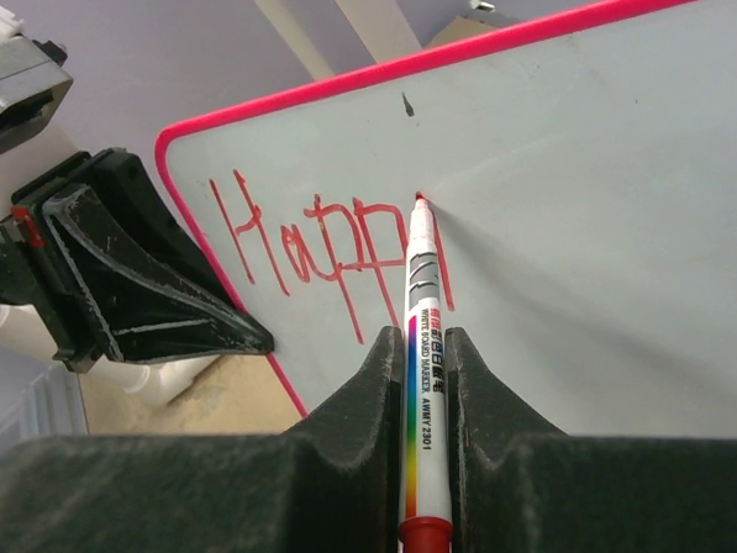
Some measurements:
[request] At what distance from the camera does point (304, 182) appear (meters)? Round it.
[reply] I'd say 0.23 meters.
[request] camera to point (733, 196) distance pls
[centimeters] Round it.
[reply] About 14 centimeters.
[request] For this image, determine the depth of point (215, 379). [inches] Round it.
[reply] Maybe 23 inches.
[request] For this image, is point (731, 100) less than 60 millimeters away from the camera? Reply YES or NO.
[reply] NO
